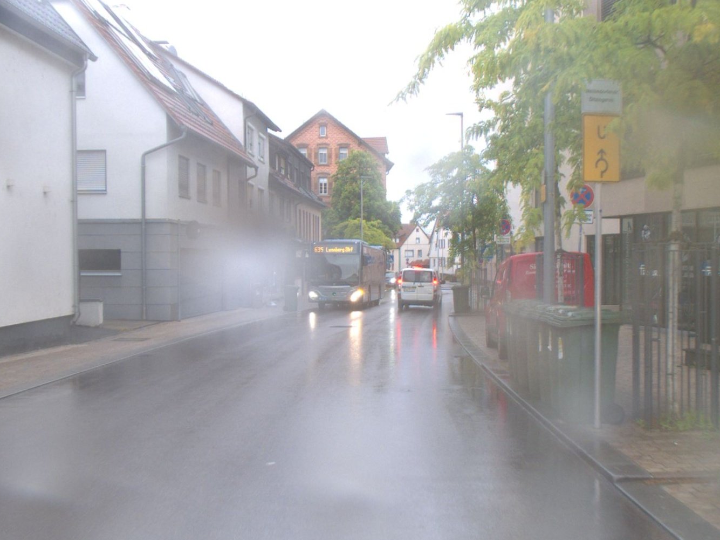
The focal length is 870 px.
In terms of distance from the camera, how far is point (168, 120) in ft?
86.3

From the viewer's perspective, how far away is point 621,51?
796cm

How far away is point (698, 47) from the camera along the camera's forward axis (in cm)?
776

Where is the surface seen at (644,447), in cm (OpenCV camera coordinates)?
(247, 147, 759)

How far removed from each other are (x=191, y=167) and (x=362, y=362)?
614 inches

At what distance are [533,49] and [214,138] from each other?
2322cm

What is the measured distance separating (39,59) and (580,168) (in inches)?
483

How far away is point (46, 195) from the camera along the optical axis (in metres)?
17.2

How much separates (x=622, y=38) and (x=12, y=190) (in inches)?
459

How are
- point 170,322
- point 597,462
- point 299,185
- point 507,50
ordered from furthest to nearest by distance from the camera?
1. point 299,185
2. point 170,322
3. point 507,50
4. point 597,462

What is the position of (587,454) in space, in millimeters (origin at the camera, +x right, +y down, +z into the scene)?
(2074, 1604, 7951)

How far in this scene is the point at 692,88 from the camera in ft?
25.2

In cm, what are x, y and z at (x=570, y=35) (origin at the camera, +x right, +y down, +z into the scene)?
(178, -189, 741)

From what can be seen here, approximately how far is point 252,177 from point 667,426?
31231mm

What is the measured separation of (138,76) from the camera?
26301 millimetres

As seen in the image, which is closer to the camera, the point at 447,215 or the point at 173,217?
the point at 173,217

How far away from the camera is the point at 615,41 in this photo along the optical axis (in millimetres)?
7920

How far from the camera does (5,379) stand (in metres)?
12.6

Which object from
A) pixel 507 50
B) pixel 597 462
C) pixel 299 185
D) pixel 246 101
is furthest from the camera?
pixel 299 185

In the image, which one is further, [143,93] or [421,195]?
[421,195]

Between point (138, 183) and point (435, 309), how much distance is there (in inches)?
663

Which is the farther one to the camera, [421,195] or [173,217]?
[421,195]

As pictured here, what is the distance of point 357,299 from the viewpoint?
39.2 meters
